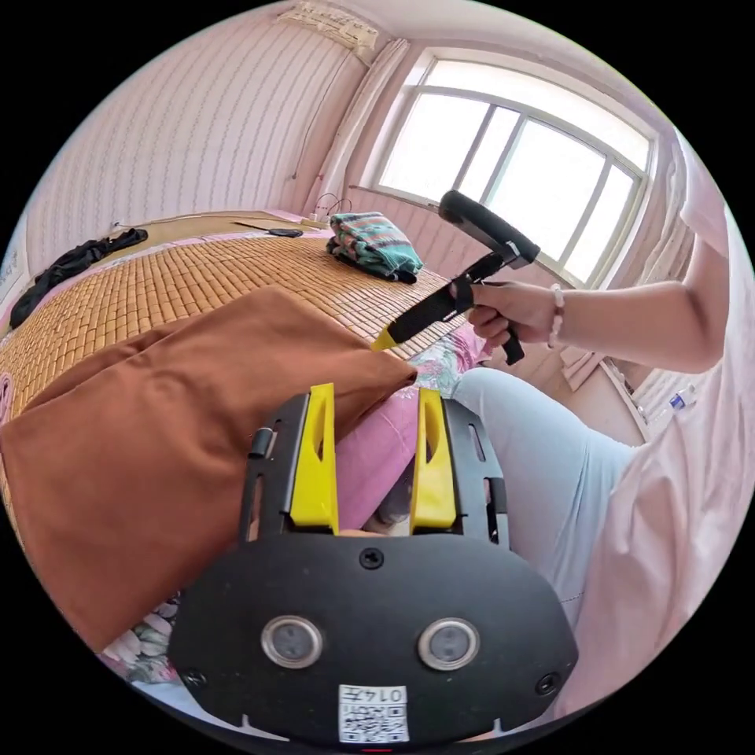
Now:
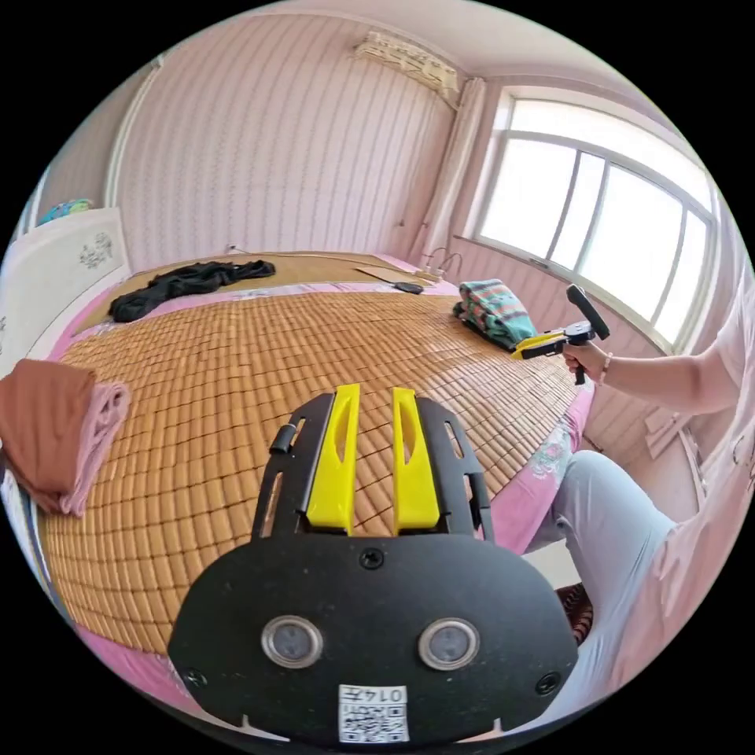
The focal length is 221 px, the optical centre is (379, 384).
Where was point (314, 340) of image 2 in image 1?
[152, 288]
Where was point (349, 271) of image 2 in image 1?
[225, 225]
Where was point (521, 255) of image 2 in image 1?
[419, 201]
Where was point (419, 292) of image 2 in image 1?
[296, 235]
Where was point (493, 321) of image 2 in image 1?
[363, 247]
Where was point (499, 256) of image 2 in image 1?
[396, 202]
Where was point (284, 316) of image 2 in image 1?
[134, 274]
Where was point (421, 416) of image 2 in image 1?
moved
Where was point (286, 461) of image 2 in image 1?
on the gripper
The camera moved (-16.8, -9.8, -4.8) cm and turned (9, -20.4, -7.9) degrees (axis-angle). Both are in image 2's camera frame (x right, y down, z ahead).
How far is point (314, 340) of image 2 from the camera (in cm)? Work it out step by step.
Same point in image 1: (152, 288)
Lens distortion: too large to triangulate
Estimated depth ≈ 52.7 cm
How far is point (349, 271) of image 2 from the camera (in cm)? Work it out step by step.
Same point in image 1: (225, 225)
Lens distortion: too large to triangulate
Estimated depth ≈ 115.7 cm
